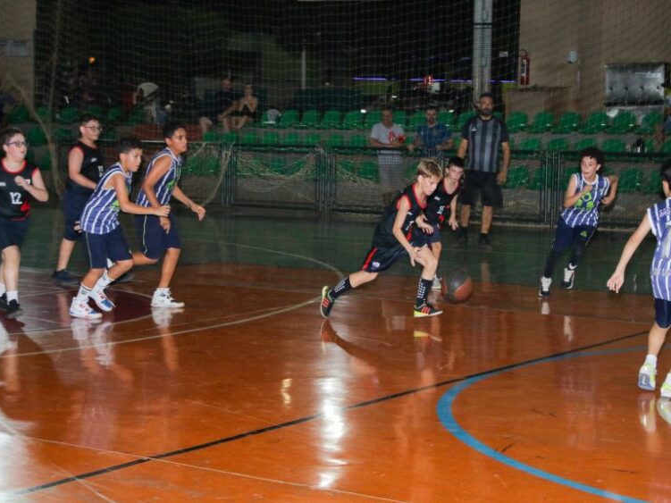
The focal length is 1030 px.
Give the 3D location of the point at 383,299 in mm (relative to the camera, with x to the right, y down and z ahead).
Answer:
(533, 533, 11329)

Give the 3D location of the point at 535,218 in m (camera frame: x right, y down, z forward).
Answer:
(3.85, -0.64, 19.68)

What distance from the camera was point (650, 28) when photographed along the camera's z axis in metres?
23.7

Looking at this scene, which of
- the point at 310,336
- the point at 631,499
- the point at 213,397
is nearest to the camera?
the point at 631,499

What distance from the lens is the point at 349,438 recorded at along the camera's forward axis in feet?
19.8

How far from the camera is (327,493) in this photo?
5083mm

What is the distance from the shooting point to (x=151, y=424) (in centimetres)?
630

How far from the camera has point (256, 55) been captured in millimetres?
39207

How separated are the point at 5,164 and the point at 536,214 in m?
12.1

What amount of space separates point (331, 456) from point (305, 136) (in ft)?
62.2

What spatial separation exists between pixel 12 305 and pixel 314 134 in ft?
48.2

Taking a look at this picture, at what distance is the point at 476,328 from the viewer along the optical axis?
969cm

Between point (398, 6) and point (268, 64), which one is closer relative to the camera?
point (398, 6)

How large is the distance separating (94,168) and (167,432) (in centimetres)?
619

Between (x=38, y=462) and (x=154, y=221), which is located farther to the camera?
(x=154, y=221)

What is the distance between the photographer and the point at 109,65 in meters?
35.4

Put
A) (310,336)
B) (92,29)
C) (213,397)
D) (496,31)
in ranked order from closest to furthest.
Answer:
(213,397) < (310,336) < (496,31) < (92,29)

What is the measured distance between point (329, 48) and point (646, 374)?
107 ft

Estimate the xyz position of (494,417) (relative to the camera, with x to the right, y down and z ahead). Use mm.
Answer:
(1013, 1059, 6524)

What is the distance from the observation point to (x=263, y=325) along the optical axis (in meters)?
9.70

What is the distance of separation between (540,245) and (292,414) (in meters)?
10.9

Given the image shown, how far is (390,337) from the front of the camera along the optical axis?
30.3 feet

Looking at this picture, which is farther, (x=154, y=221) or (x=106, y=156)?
(x=106, y=156)
